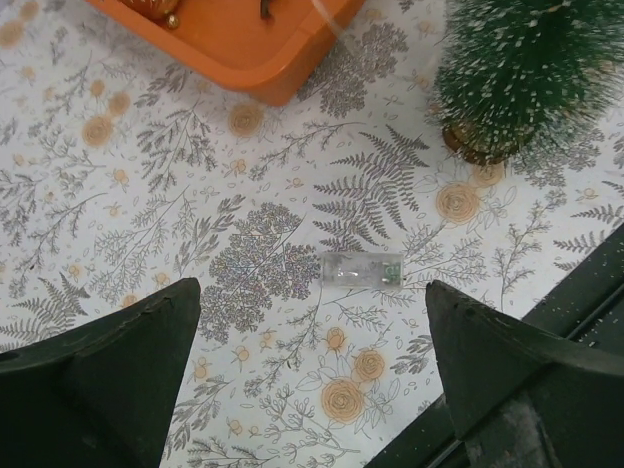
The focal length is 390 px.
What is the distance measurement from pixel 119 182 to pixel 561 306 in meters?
0.466

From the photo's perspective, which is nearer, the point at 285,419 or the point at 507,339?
the point at 507,339

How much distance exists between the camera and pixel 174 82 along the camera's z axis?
0.450m

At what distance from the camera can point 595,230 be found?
34.5 centimetres

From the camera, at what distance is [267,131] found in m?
0.418

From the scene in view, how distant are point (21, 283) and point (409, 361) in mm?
433

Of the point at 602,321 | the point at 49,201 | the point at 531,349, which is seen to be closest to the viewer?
the point at 531,349

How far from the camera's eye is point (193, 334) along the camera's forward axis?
0.145 meters

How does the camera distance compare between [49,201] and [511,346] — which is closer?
[511,346]

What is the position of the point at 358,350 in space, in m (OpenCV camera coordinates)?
(0.044, 0.109, 0.364)

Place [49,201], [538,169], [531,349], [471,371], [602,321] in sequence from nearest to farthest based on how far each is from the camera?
[531,349], [471,371], [602,321], [538,169], [49,201]

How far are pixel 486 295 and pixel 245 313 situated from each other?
0.230 m

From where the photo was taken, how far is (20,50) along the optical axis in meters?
0.499

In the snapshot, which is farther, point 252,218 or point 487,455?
point 252,218

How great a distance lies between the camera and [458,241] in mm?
364

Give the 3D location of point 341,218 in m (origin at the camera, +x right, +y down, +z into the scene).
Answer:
(0.029, -0.015, 0.388)

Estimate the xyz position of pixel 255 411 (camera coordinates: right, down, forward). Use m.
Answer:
(-0.054, 0.170, 0.371)

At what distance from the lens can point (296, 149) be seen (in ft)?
1.342

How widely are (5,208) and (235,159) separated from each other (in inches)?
11.42

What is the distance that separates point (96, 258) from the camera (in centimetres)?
42.9

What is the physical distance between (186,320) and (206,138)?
33.3cm

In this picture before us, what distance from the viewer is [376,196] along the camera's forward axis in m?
0.386

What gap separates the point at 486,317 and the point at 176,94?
0.439 m
